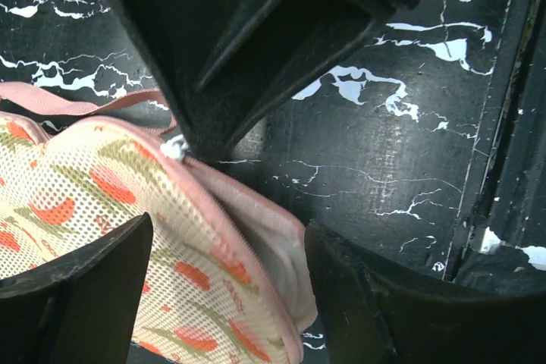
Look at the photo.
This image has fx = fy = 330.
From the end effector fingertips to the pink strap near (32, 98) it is 8.2 inches.
